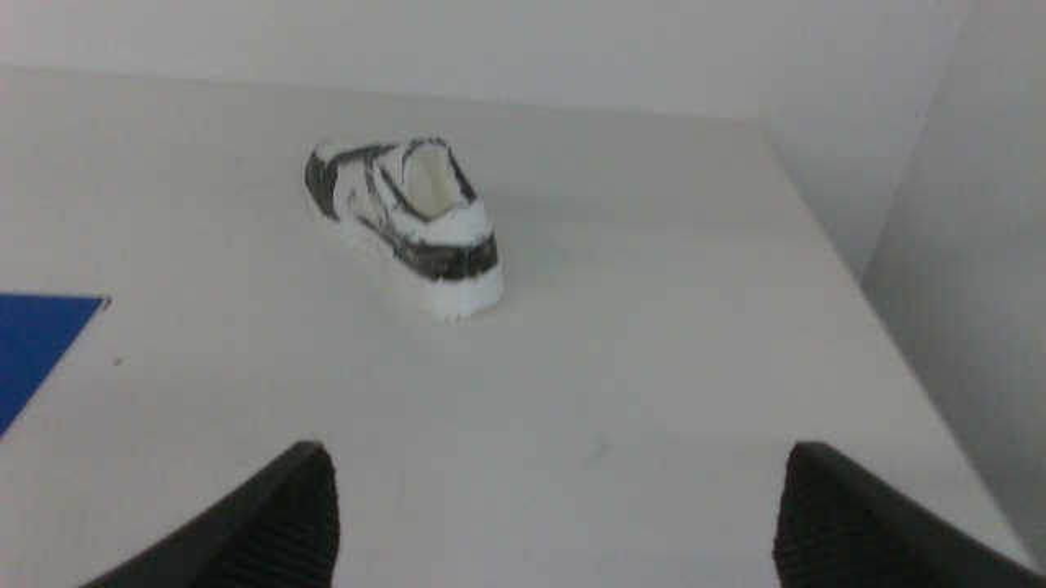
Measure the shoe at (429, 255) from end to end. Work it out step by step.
Actual span ≈ 10.6 cm
Opposite edges: (365, 144), (465, 318)
Span in the image = √((465 - 365)² + (318 - 144)²) = 201 px
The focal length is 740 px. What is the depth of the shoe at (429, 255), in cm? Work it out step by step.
Distance from the camera = focal length · actual span / span in the image = 740 · 10.6 / 201 = 39.0 cm
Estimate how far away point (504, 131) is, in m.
0.579
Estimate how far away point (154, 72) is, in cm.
60.3
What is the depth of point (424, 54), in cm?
60.0
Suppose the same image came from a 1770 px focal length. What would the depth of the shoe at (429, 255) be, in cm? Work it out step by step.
Distance from the camera = focal length · actual span / span in the image = 1770 · 10.6 / 201 = 93.3 cm
